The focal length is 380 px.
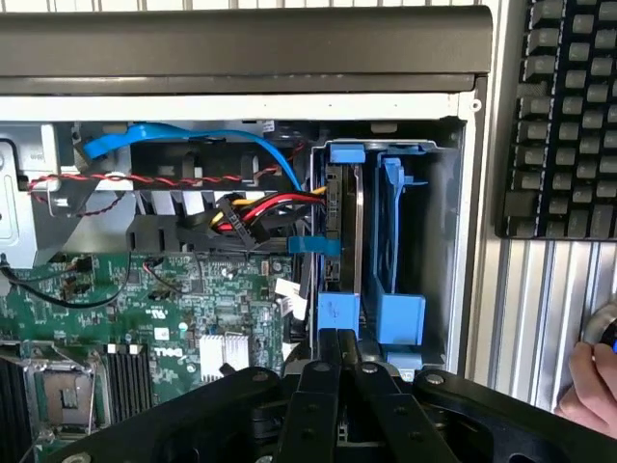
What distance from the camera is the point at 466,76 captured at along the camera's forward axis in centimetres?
15.9

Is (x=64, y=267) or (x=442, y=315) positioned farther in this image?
(x=64, y=267)

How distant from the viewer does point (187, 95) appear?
0.551 feet

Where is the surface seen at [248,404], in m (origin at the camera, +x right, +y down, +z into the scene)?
(-0.015, 0.042, 0.094)

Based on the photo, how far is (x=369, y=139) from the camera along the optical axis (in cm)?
18.5

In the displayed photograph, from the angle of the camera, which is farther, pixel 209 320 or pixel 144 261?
pixel 209 320

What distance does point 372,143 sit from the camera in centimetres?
18.2

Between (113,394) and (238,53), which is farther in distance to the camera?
(113,394)

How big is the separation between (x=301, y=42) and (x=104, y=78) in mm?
88

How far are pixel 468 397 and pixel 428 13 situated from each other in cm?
15.0

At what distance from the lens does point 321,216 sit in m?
0.195

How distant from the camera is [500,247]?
1.129 ft

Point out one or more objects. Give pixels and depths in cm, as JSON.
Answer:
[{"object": "disk", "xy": [343, 231], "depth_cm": 19.3}]

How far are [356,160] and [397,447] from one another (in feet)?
0.428

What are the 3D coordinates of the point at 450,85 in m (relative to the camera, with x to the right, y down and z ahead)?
(0.060, -0.064, 0.160)

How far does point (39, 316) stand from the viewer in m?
0.356

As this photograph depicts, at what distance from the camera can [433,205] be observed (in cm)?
22.2

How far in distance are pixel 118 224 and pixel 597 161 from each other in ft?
1.347
